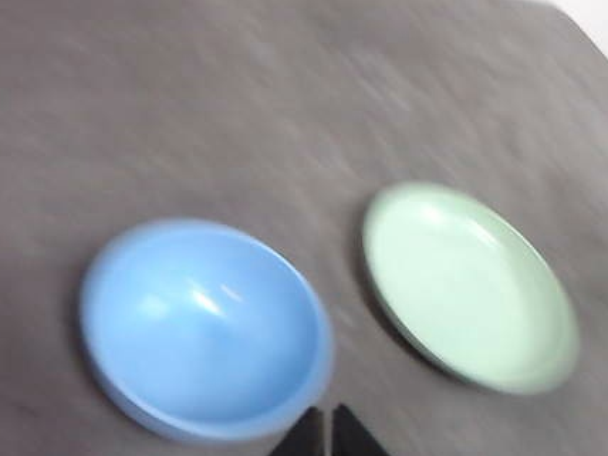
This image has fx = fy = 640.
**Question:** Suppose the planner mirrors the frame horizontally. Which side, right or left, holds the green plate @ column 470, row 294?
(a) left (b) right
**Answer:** a

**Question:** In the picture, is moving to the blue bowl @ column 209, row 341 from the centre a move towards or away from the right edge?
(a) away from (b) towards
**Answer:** a

